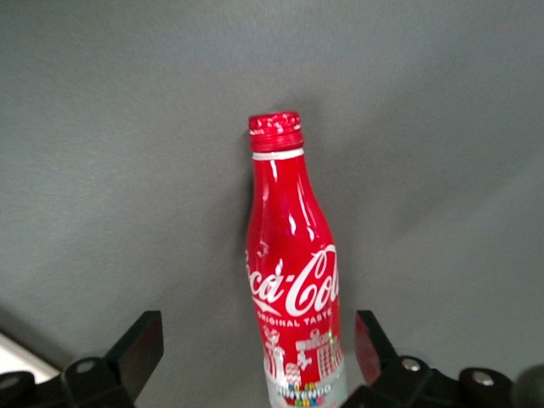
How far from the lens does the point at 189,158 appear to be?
18.9 cm

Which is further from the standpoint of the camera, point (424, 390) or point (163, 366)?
point (163, 366)

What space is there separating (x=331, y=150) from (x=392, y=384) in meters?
0.139

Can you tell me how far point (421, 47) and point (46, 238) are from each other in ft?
0.807

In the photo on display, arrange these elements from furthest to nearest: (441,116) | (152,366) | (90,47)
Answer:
(441,116) > (90,47) > (152,366)

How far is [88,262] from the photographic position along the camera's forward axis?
196mm

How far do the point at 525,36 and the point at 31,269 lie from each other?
1.075 ft

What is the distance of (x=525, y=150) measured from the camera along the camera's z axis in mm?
217

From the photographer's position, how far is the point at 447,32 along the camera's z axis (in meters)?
0.190

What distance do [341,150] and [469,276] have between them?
0.138 m

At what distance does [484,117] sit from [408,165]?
0.189ft

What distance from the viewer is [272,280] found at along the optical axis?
0.528 ft

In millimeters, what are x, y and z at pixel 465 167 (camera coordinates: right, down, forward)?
(124, -25, 214)

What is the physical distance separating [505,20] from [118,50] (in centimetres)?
22.2

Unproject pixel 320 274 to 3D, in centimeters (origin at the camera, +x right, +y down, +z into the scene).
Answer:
(2.2, 3.5, 16.4)

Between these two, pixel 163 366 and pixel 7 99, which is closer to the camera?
pixel 7 99

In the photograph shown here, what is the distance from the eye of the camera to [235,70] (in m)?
0.180

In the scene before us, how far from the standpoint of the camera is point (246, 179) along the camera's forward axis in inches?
7.72

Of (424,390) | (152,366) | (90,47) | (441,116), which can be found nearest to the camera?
(424,390)

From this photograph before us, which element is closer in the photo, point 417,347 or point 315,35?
point 315,35

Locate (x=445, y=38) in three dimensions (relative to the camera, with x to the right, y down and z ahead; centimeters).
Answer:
(10.0, -9.8, 19.1)

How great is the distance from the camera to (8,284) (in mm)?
193

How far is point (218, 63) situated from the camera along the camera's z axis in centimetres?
17.8
